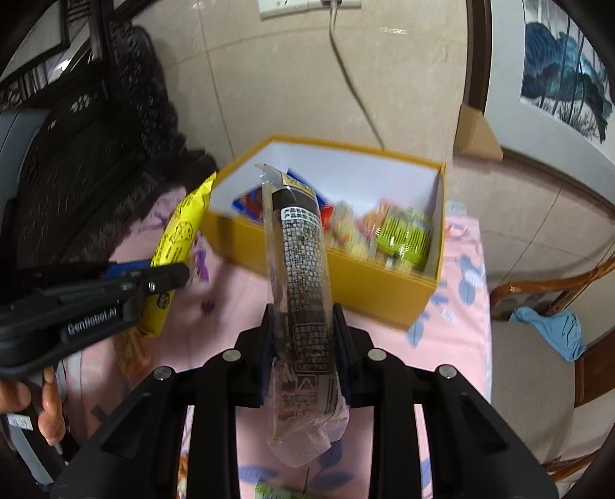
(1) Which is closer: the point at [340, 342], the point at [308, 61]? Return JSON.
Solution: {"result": "point at [340, 342]"}
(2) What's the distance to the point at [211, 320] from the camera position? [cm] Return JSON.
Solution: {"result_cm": 31.4}
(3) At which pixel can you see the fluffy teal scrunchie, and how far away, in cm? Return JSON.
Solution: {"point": null, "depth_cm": null}
